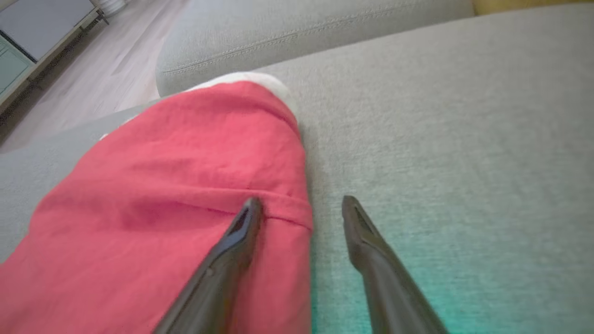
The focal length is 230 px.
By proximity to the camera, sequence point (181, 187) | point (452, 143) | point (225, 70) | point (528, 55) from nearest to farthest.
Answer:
point (181, 187) → point (452, 143) → point (528, 55) → point (225, 70)

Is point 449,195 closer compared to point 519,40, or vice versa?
point 449,195

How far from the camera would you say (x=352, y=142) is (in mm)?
148

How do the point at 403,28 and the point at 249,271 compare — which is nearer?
the point at 249,271

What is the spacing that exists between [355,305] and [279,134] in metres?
0.09

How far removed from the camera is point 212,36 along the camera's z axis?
1.307 feet

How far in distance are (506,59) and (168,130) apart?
0.757 feet

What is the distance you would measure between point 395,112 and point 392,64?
0.06 metres

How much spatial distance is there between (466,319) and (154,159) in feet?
0.50

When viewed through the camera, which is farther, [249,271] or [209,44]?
[209,44]

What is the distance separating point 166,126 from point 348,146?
10.7 cm

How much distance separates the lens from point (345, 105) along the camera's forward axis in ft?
0.56

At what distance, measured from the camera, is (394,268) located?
70 millimetres

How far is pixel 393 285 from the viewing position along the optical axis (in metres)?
0.07

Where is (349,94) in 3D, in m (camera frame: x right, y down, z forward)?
(0.040, -0.070, 0.175)

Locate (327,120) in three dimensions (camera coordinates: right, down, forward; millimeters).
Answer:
(22, -47, 165)

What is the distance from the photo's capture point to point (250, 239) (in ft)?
0.28

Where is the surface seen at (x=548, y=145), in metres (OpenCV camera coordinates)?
(0.132, -0.021, 0.114)

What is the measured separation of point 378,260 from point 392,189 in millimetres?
60

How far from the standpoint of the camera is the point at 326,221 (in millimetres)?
122

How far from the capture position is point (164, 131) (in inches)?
4.95

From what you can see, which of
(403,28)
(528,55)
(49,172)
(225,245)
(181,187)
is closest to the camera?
(225,245)

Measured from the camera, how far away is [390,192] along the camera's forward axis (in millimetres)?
123
